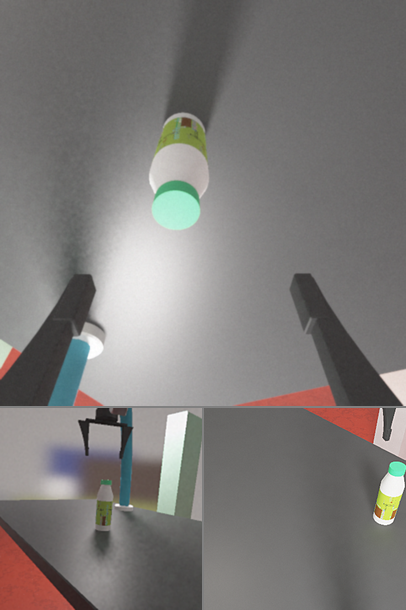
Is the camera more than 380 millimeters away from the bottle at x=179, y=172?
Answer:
no
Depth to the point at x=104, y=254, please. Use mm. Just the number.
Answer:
381
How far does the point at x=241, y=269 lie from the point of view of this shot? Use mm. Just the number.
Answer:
405
